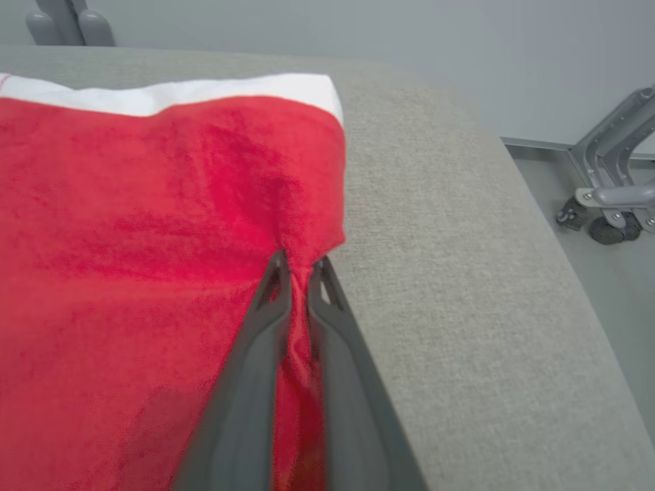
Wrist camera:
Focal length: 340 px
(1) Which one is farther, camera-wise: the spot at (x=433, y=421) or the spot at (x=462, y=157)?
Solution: The spot at (x=462, y=157).
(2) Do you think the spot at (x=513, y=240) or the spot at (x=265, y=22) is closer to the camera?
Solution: The spot at (x=513, y=240).
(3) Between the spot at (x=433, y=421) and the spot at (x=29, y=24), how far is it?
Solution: 64.2 cm.
